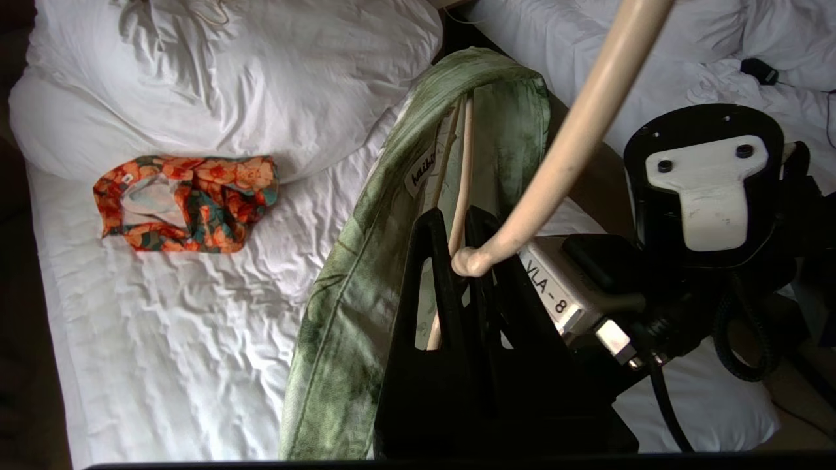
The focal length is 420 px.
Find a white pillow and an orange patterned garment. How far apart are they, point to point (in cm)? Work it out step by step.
White pillow: at (228, 79), depth ≈ 96.7 cm
Orange patterned garment: at (189, 202), depth ≈ 96.6 cm
Gap across the image ≈ 29.7 cm
Depth gap = 96.7 - 96.6 = 0.1 cm
Straight-line distance = sqrt(gap across the image^2 + depth gap^2) = sqrt(29.7^2 + 0.1^2) = 29.7 cm
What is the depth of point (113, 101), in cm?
96.9
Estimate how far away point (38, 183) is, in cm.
117.7
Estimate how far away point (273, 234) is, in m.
1.044
